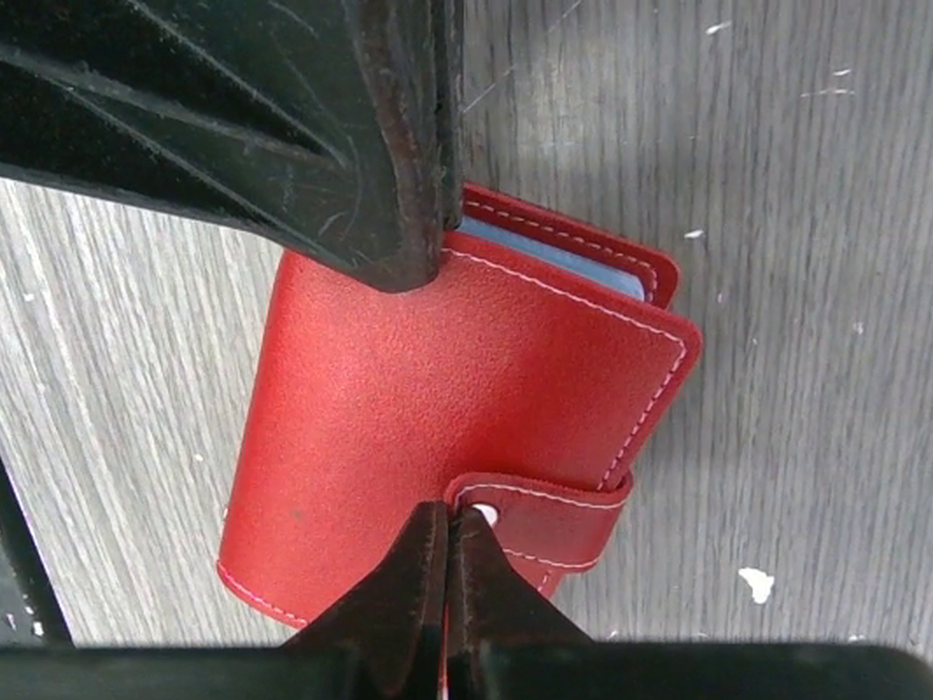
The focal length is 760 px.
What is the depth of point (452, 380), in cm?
13.9
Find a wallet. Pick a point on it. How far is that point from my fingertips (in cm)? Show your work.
Where the fingertips would meet: at (444, 521), depth ≈ 14.9 cm
Wallet: at (477, 389), depth ≈ 13.9 cm
Forward = object depth − fingertip depth = 13.9 − 14.9 = -1.0 cm
Right of the fingertips ≈ 0.6 cm
Down from the fingertips ≈ -2.5 cm
Total distance = √(forward² + right² + down²) = √((-1.0)² + 0.6² + (-2.5)²) = 2.8 cm
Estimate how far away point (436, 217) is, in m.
0.112
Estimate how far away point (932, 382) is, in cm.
14.7
